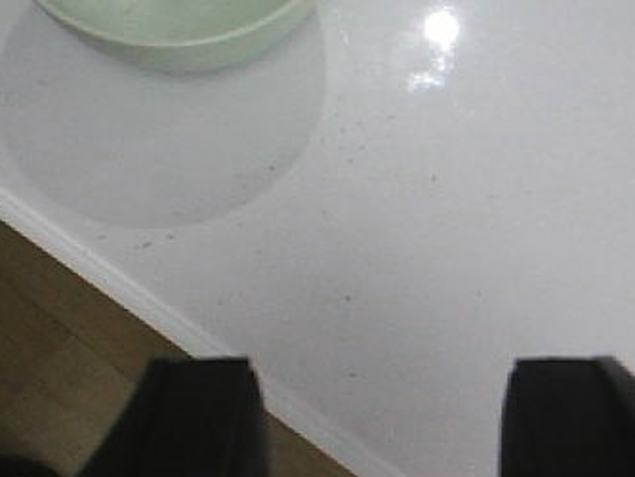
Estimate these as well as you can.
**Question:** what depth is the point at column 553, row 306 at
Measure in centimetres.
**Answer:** roughly 35.9 centimetres

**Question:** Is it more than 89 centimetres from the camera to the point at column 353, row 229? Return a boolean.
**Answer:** false

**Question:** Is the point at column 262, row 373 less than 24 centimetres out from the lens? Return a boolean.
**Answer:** false

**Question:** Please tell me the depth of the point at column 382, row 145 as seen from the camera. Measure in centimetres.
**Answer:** roughly 38.2 centimetres

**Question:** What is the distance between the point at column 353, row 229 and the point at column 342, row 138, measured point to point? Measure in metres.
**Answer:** roughly 0.040 metres

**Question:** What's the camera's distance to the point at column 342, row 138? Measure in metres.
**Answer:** roughly 0.383 metres

